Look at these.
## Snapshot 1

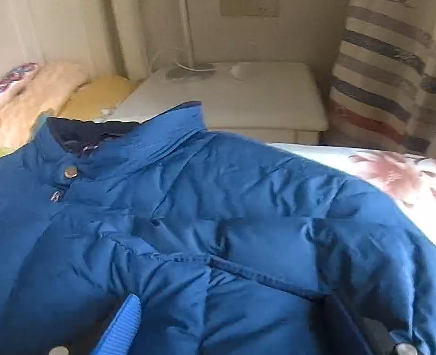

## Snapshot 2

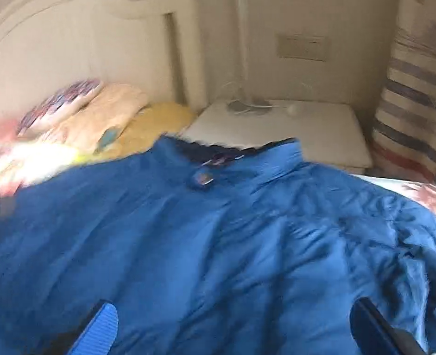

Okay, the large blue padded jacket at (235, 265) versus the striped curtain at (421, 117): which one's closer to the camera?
The large blue padded jacket.
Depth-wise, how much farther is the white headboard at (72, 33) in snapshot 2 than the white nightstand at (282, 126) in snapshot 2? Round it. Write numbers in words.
Twenty-one centimetres.
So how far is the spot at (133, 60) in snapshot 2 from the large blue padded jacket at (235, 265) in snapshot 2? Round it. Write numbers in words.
One hundred eight centimetres.
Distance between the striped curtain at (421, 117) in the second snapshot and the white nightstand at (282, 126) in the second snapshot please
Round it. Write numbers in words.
Forty centimetres.
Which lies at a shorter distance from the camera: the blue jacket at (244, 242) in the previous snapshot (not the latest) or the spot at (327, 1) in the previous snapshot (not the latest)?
The blue jacket at (244, 242) in the previous snapshot (not the latest).
